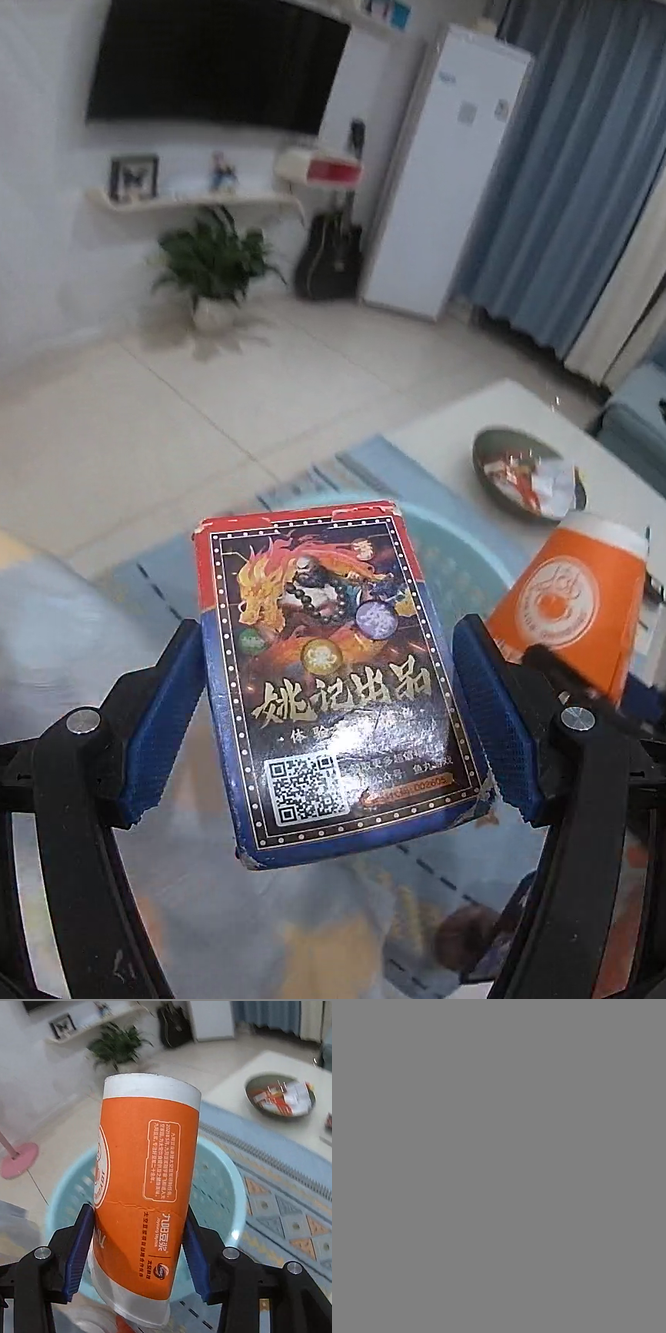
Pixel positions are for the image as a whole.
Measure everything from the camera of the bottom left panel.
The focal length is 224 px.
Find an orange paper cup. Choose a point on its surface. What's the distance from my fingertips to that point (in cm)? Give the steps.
Where the fingertips would meet: pixel (140, 1218), depth ≈ 12.9 cm
Orange paper cup: pixel (146, 1190), depth ≈ 9.1 cm
Ahead = object depth - fingertip depth = 9.1 - 12.9 = -3.8 cm
Right of the fingertips ≈ 0.2 cm
Down from the fingertips ≈ -2.3 cm
Total distance = √(ahead² + right² + down²) = √((-3.8)² + 0.2² + (-2.3)²) = 4.4 cm
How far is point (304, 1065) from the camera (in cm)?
80.5
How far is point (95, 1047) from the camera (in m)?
1.713
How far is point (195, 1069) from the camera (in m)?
1.812
